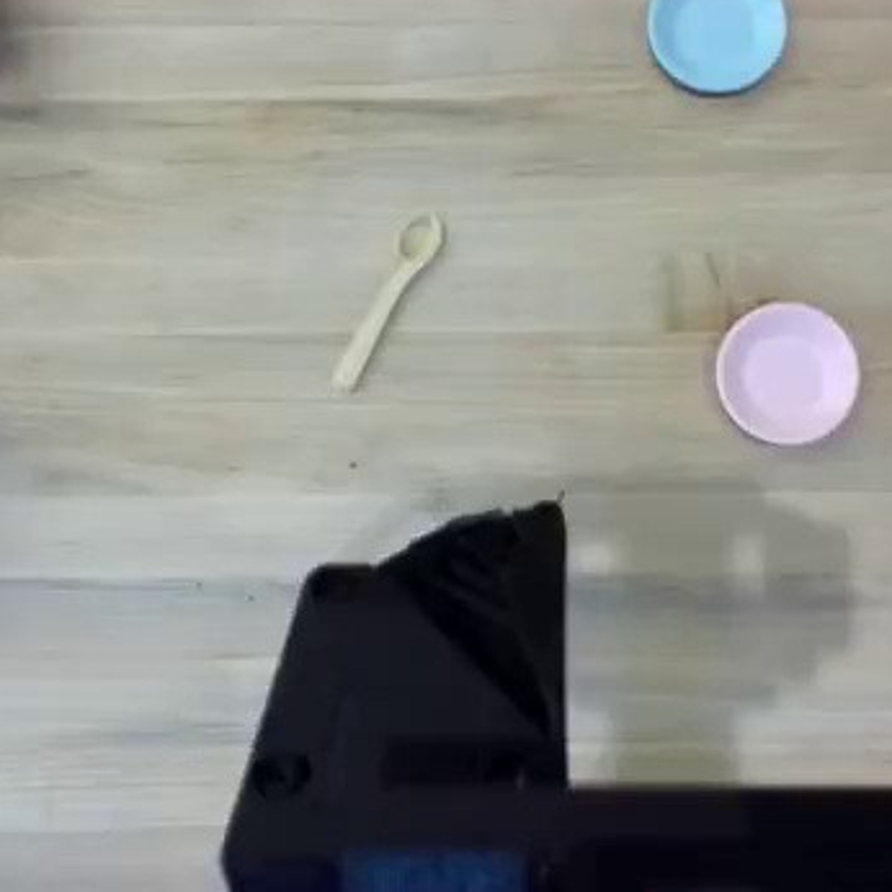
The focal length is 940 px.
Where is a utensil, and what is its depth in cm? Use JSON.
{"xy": [424, 233], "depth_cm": 53.8}
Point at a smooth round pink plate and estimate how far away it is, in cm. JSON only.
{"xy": [790, 367], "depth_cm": 52.7}
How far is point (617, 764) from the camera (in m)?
0.52
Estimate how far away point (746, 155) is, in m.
0.54
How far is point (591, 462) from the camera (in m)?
0.53
